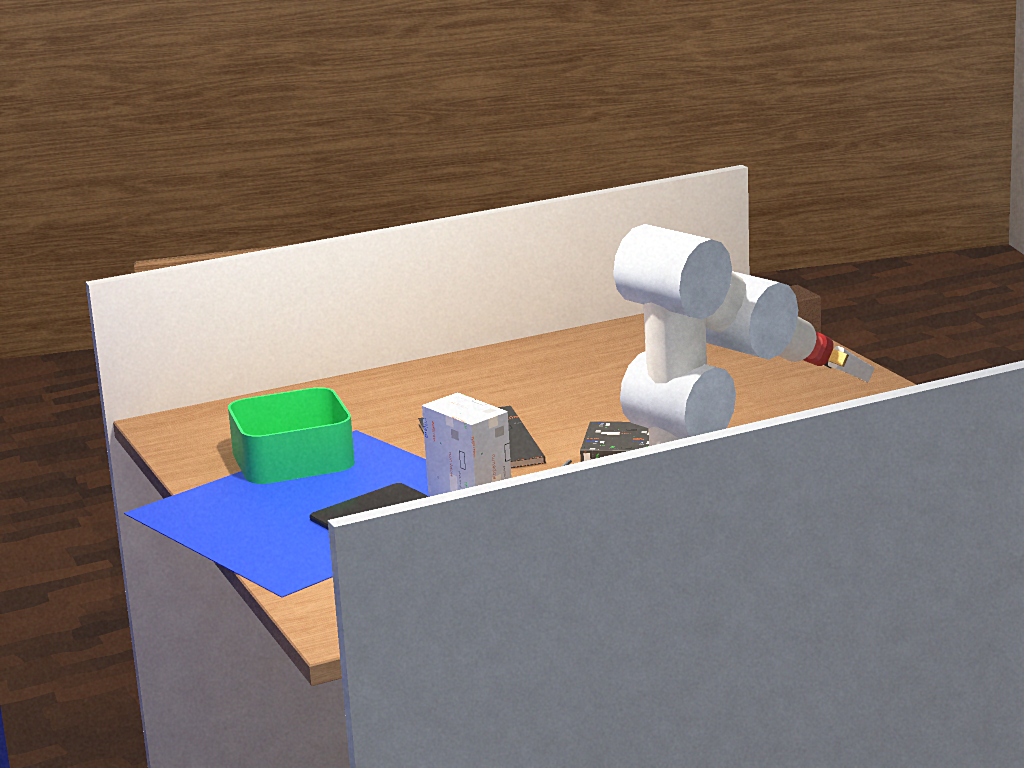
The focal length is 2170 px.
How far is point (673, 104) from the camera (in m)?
6.33
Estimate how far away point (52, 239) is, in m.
6.10
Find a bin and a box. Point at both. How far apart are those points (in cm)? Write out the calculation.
Bin: pixel (293, 445), depth ≈ 300.7 cm
Box: pixel (464, 444), depth ≈ 275.8 cm
Difference across the image ≈ 24.3 cm
Depth difference = 300.7 - 275.8 = 24.9 cm
Total distance = sqrt(difference across the image^2 + depth difference^2) = sqrt(24.3^2 + 24.9^2) = 34.8 cm
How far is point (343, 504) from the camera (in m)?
2.91
